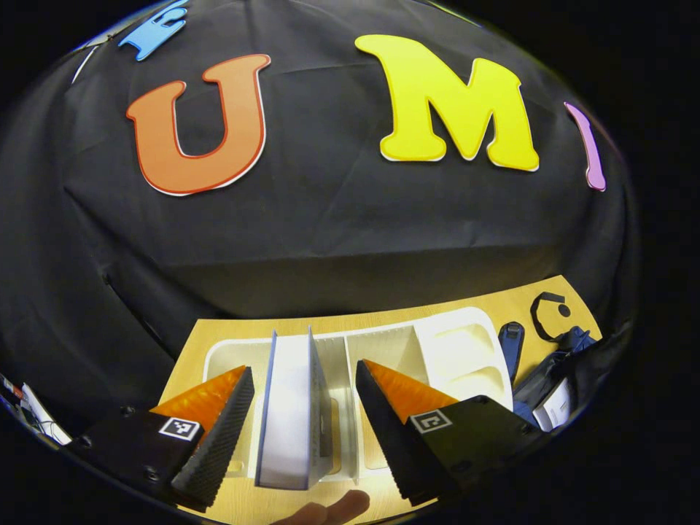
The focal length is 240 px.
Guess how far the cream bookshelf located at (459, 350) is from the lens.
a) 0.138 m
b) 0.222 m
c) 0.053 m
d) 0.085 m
b
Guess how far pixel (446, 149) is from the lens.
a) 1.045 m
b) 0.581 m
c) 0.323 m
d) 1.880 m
c
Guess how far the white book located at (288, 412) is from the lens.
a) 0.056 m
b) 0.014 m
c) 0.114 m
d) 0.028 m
c
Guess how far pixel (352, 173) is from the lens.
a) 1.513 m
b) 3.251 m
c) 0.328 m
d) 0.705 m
c
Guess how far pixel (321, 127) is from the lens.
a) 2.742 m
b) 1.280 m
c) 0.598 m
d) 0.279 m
d
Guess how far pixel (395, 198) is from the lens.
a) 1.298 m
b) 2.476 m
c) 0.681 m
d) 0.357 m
d
